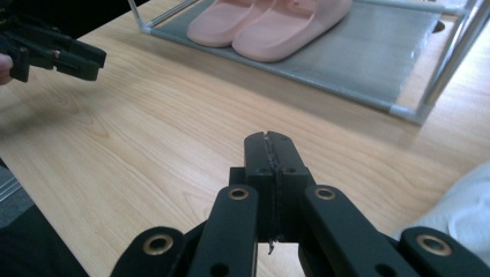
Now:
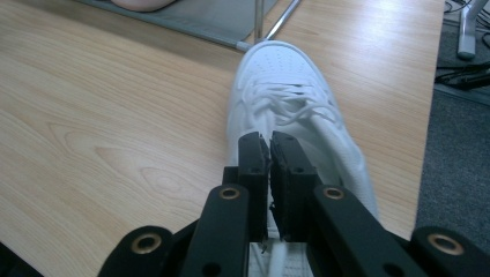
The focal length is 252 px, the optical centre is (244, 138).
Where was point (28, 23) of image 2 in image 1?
[152, 71]
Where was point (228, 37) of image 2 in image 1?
[375, 97]
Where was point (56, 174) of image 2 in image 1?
hidden
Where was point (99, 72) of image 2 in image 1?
[231, 132]
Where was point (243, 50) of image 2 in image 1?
[399, 115]
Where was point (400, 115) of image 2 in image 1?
out of view
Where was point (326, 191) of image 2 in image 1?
on the gripper
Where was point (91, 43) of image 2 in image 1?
[217, 96]
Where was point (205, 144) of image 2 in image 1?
hidden
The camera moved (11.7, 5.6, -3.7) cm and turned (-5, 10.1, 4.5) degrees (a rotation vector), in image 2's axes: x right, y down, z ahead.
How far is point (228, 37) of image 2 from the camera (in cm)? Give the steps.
Match in image 1: (375, 97)
Lens distortion: small
Corrected for the turn = (375, 97) rotated by (5, -10.1, -4.5) degrees = (321, 70)
Parallax in x = 321 - 228 = 93 px
Pixels from centre = 321 - 244 = 77 px
Depth = (focal length * move right - pixels from centre * move ahead) / parallax = (252 * 11.7 - 77 * (-3.7)) / 93 = (2948.4 - (-284.9)) / 93 = 3233.3 / 93 = 34.8 cm
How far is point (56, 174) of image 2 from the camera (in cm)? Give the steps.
Match in image 1: hidden, so can't triangulate
Estimated depth ≈ 23.7 cm
